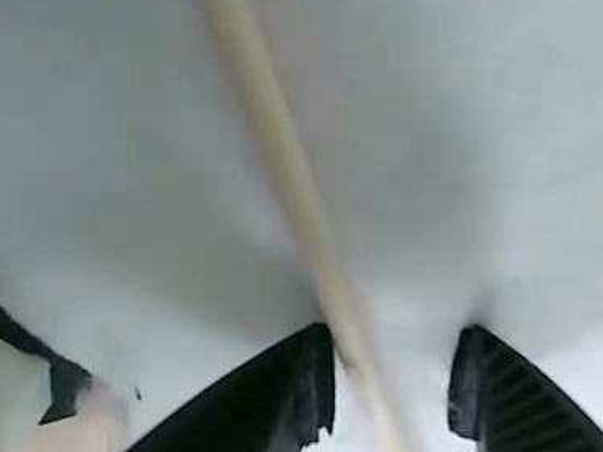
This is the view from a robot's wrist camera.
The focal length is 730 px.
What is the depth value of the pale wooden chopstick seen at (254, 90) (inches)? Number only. 4.8
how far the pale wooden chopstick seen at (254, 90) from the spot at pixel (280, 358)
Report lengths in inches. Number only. 1.9
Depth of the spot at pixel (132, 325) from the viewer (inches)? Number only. 6.2
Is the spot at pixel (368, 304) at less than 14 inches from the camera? Yes.
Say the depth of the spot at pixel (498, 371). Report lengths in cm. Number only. 12.0
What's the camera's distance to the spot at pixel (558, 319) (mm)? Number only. 132
